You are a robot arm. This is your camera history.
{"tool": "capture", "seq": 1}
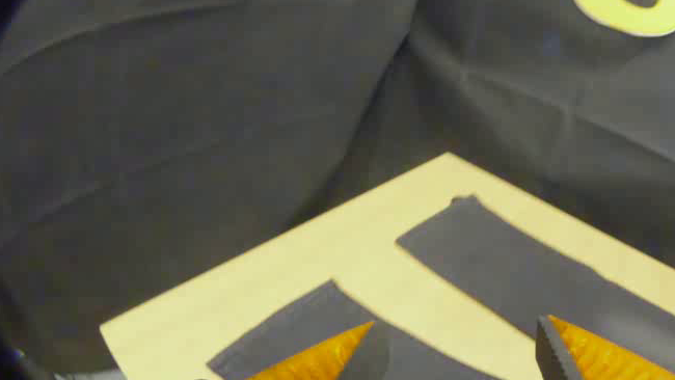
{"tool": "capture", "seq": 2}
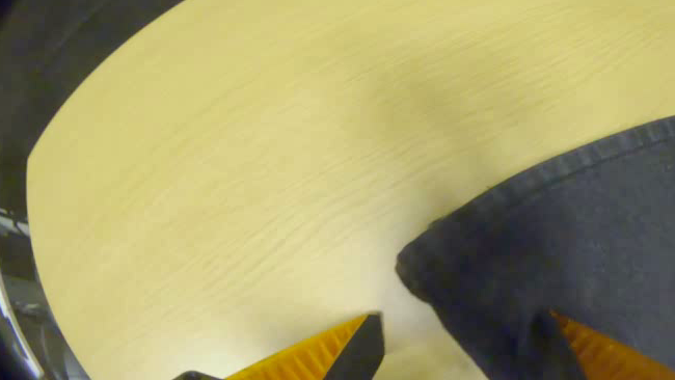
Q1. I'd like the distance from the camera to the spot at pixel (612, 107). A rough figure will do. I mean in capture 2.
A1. Maybe 10 cm.

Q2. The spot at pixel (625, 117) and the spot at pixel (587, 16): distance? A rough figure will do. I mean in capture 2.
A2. They're about 7 cm apart.

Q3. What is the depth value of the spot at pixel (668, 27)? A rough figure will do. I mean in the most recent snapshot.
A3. The camera is 9 cm from the spot at pixel (668, 27).

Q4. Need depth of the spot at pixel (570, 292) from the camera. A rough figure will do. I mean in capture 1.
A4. 44 cm, roughly.

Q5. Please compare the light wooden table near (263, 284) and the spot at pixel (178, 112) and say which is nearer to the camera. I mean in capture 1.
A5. The light wooden table near (263, 284) is closer.

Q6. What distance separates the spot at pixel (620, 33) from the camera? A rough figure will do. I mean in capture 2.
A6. Looks like 10 cm.

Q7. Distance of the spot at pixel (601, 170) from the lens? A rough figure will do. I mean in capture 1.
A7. About 68 cm from the camera.

